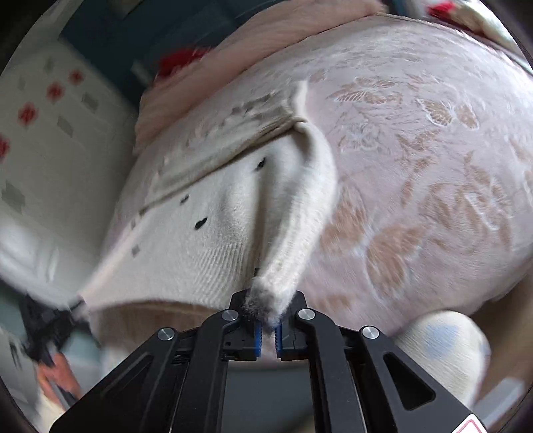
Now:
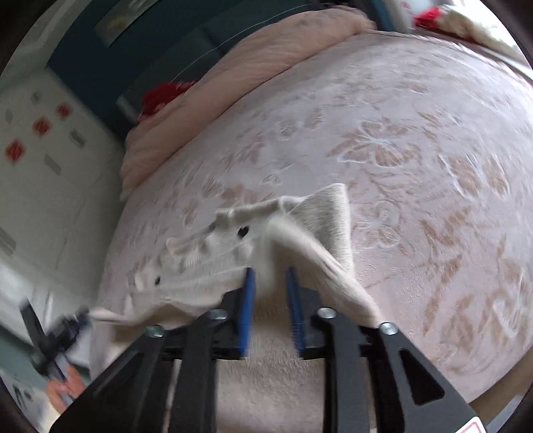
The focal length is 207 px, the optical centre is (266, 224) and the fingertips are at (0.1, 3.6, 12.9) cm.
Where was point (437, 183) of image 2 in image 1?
[412, 114]
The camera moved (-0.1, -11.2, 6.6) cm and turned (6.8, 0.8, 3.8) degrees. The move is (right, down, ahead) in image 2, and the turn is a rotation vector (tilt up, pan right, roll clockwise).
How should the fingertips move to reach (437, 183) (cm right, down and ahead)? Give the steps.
In image 1: (412, 114)
Lens distortion: too large to triangulate
Depth ~ 20.2 cm
Right of the camera ~ 22.7 cm
Down from the camera ~ -5.5 cm
From the fingertips = (right, down, depth) - fingertips = (22.7, -5.5, 20.2) - (0.1, 3.6, 12.9) = (22.6, -9.1, 7.3) cm
If I closed now, would that point be between the fingertips? no
